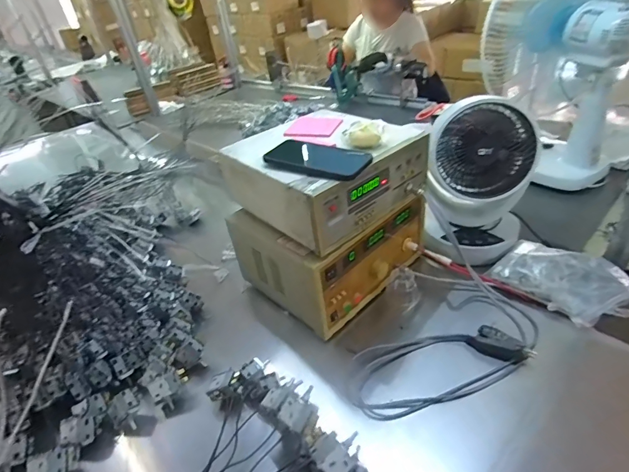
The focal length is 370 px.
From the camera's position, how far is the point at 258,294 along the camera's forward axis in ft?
2.508

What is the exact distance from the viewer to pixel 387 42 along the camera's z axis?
1.714m

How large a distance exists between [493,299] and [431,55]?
136.8cm

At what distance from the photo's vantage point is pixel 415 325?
77.6 cm

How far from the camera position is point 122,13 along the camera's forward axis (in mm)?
1641

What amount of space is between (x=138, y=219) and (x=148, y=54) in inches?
75.69

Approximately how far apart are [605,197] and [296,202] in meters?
0.854

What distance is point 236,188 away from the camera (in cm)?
68.4

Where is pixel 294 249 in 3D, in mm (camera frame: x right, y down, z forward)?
(-33, 22, 608)

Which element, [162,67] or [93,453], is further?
[162,67]

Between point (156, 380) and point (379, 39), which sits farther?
point (379, 39)

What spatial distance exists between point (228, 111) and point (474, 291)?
1427 millimetres

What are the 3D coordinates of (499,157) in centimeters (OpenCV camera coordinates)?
(37.4, -16.0, 76.0)

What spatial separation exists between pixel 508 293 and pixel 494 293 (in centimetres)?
2.7

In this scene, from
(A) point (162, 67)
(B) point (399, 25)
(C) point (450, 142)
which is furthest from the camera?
(A) point (162, 67)

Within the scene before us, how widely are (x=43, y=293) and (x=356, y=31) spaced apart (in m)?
1.705

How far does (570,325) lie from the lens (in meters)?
0.646

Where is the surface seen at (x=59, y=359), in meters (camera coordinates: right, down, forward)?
(-0.434, 0.209, 0.637)

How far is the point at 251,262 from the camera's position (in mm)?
740

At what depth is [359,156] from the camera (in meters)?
0.555

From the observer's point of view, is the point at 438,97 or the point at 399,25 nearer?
the point at 399,25

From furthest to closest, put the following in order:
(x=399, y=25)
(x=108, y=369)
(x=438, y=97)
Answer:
(x=438, y=97) > (x=399, y=25) > (x=108, y=369)

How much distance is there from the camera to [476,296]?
2.343 feet
